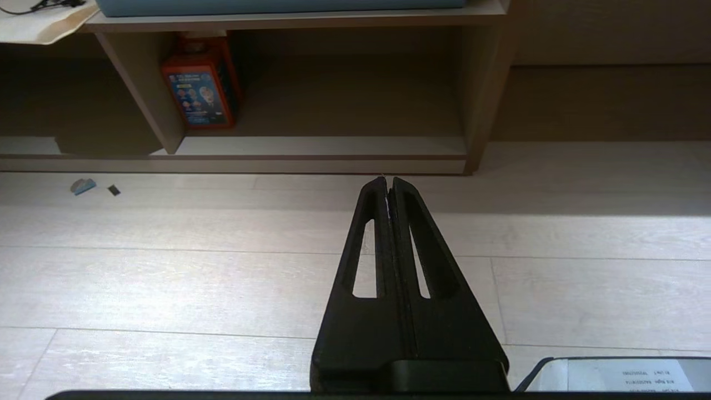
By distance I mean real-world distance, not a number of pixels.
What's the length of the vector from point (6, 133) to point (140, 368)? 87.1 centimetres
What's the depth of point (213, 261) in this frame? 84.1 centimetres
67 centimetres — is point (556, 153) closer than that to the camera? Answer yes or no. no
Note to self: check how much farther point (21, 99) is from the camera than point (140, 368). 45.2 centimetres
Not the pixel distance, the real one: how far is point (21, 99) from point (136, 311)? 91.0 centimetres
